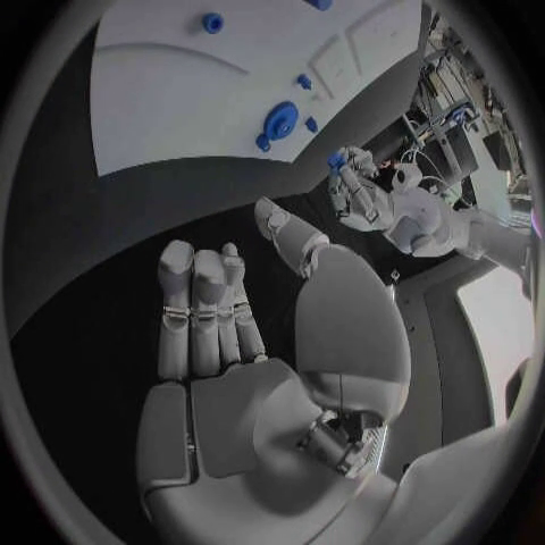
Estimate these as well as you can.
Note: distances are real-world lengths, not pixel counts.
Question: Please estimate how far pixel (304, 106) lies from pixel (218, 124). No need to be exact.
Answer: 15 cm.

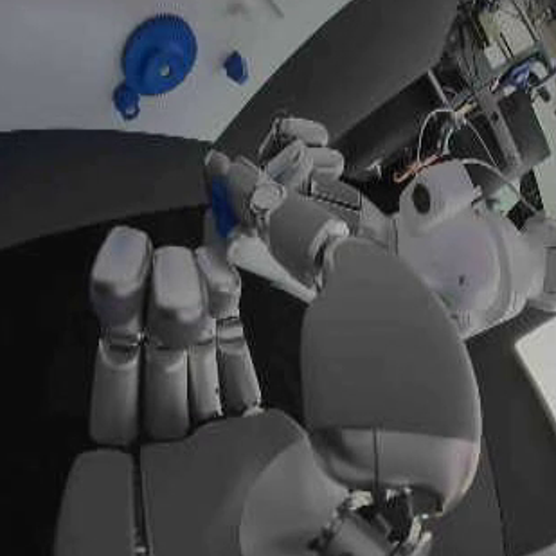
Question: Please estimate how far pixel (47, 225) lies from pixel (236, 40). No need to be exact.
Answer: 28 cm.

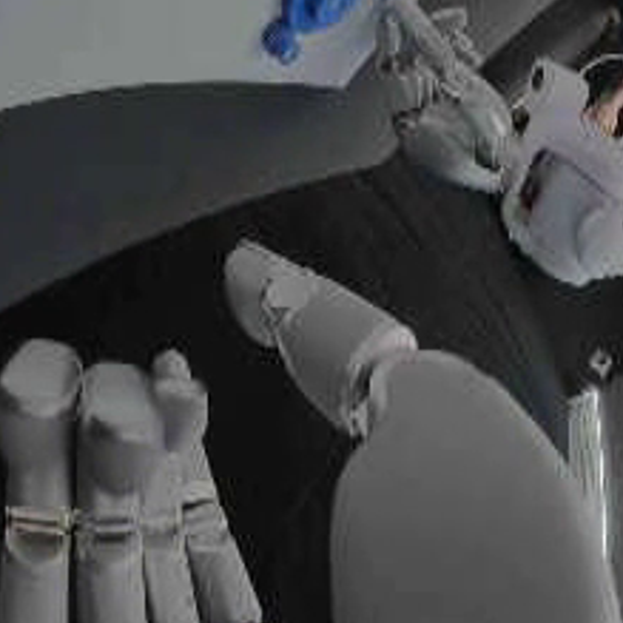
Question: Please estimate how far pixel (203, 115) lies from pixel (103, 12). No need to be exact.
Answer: 13 cm.

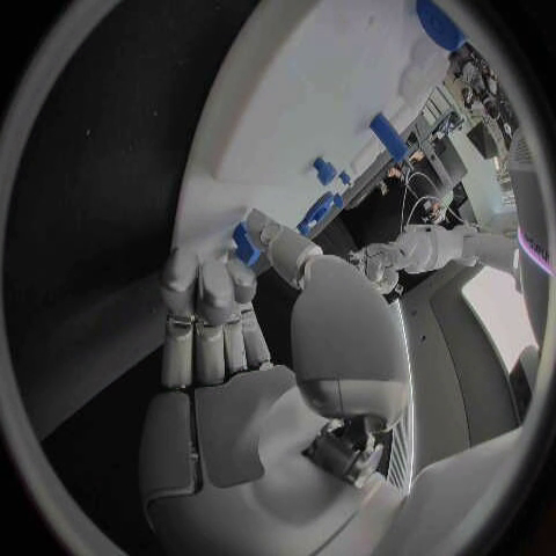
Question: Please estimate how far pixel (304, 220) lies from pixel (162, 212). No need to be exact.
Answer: 24 cm.

